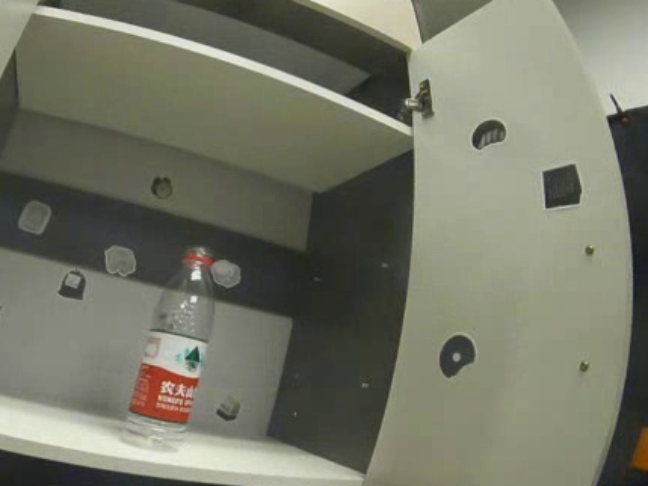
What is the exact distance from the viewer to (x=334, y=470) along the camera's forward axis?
48.6cm

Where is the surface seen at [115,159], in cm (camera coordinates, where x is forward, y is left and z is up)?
(63.9, 29.1, 14.3)

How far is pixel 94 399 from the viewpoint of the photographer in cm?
56.6

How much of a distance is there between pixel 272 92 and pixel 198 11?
8.07 inches

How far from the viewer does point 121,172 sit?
0.640 m

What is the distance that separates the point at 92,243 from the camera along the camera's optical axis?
0.599 m

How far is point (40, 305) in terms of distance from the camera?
0.544 metres

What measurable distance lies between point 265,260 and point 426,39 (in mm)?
469

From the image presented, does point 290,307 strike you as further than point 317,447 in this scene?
Yes

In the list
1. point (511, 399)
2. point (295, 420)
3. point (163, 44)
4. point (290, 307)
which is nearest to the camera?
point (511, 399)

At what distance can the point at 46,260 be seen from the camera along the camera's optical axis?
0.559m

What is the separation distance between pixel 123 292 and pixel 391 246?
0.364 meters

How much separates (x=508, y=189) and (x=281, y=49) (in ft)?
1.359

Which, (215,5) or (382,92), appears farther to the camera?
(382,92)

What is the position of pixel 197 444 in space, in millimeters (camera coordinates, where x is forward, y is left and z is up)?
(491, 129, -259)

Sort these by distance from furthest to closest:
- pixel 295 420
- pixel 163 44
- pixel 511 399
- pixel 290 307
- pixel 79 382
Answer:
pixel 290 307
pixel 295 420
pixel 79 382
pixel 163 44
pixel 511 399

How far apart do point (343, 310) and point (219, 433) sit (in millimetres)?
266

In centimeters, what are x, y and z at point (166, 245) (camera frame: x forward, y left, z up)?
(65.8, 22.1, -0.3)

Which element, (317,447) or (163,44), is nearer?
(163,44)

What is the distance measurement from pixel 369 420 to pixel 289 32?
0.573 meters

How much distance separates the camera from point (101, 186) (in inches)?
24.43

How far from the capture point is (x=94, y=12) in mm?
577

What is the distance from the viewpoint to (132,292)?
618 millimetres
